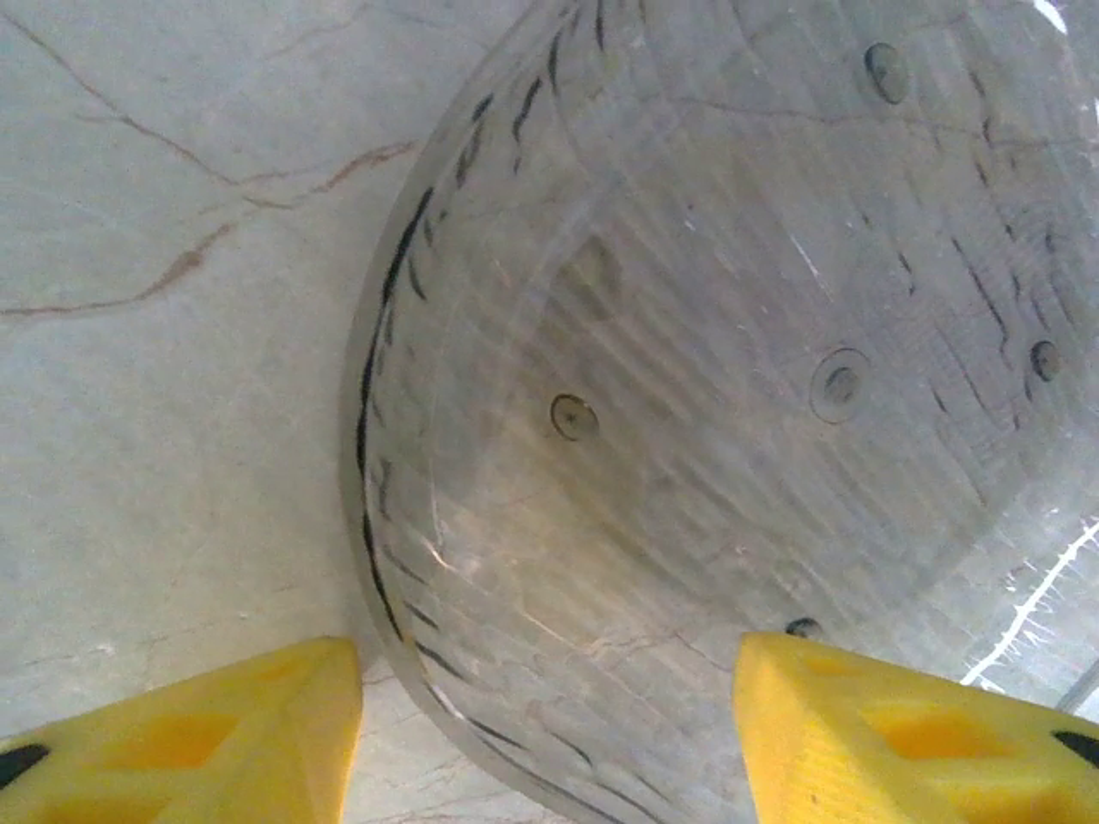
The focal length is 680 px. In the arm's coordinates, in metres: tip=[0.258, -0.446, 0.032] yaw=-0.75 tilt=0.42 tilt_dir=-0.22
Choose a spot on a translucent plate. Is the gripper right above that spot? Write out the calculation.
Translucent plate: at (727, 356)
Going straight down, the gripper lands at: (523, 636)
Error right in the image ≈ 0.030 m
Error up in the image ≈ 0.041 m
Image right, in the arm's axes = (cos(yaw), sin(yaw)) = (cos(-0.75), sin(-0.75)) = (0.732, -0.682)
Image up, in the arm's axes = (-sin(yaw), cos(yaw)) = (0.682, 0.732)
Move = error right * image right + error up * image up = 0.030 * (0.732, -0.682) + 0.041 * (0.682, 0.732) = (0.050, 0.010) m
Target = tip + move = (0.258, -0.446) + (0.050, 0.010) = (0.308, -0.436) m
Distance to move = sqrt(0.050^2 + 0.010^2) = 0.051 m
Lined up (within 0.02 m)? 0.051 >= 0.02, so no
